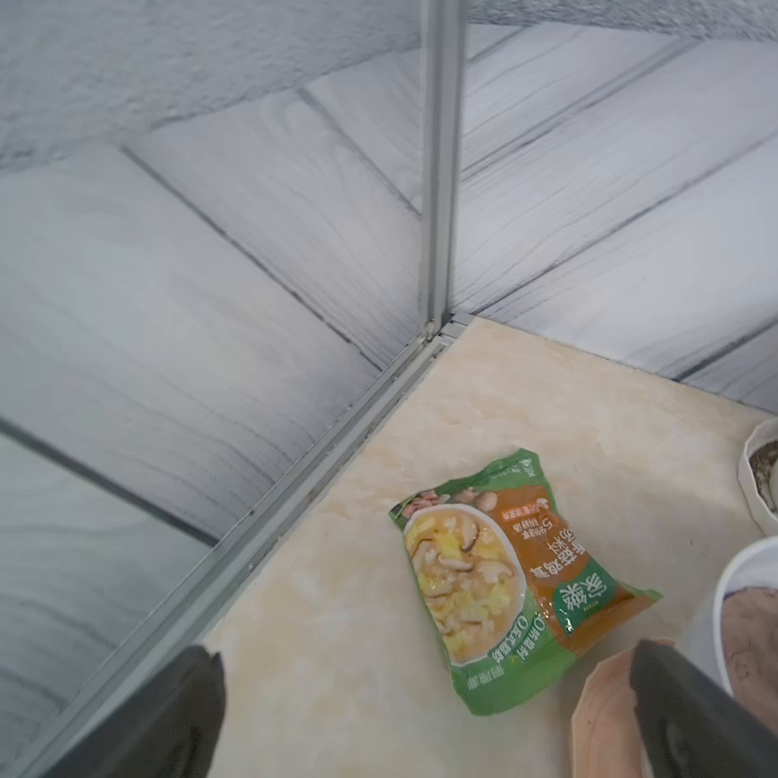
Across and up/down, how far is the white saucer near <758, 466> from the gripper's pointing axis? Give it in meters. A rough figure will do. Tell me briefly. Shift 0.29 m right and 0.12 m down.
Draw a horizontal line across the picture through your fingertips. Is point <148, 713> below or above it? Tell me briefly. In the picture, point <148, 713> is below the fingertips.
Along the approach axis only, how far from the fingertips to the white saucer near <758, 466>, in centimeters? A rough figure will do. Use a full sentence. Projected onto the approach axis, the distance from the fingertips to the white saucer near <758, 466> comes to 24 cm.
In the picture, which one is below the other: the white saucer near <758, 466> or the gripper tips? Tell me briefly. The gripper tips appear below the white saucer near <758, 466> in the picture.
